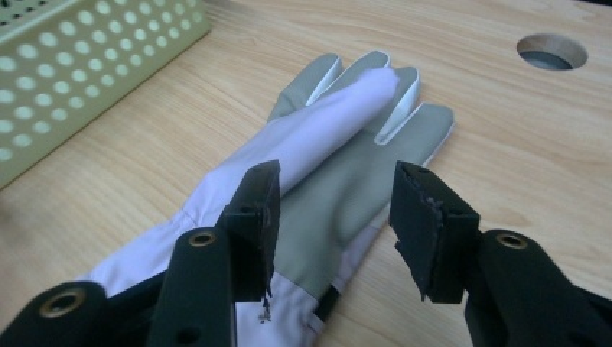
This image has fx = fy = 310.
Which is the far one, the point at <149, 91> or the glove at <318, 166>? The point at <149, 91> is farther.
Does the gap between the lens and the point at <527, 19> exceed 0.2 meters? Yes.
